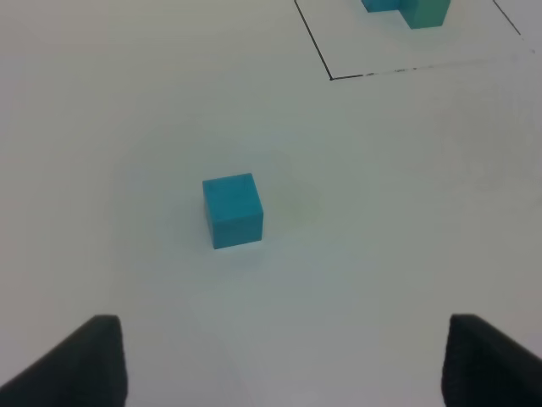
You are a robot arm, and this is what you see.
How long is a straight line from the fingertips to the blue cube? 25.3 cm
